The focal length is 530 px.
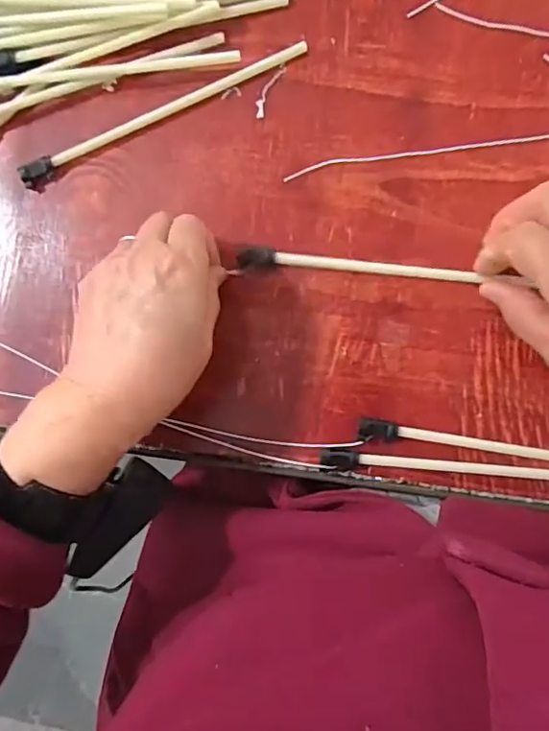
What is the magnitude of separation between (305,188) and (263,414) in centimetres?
14.4

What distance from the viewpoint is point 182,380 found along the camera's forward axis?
0.28 m

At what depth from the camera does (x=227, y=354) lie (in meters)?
0.34

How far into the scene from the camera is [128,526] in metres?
0.30

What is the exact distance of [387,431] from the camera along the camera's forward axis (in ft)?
1.03

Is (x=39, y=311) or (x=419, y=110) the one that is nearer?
(x=419, y=110)

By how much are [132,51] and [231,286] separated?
16.8 cm

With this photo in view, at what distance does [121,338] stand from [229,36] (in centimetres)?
21.5

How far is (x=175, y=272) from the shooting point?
0.880 ft

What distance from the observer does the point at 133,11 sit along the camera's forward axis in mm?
340

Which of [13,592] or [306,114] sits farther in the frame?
[306,114]

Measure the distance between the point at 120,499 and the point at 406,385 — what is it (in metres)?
0.18

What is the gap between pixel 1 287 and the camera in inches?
14.06

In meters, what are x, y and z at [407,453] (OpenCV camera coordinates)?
(0.080, 0.053, 0.320)

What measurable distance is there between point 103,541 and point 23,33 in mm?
323

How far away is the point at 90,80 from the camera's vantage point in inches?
13.68

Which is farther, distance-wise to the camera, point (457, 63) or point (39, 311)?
point (39, 311)

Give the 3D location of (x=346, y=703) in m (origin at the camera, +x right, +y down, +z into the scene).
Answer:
(0.020, 0.095, 0.150)

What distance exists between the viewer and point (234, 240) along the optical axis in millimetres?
333

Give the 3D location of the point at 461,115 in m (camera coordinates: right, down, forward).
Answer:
(0.112, -0.150, 0.321)

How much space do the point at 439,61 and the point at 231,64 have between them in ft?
0.42
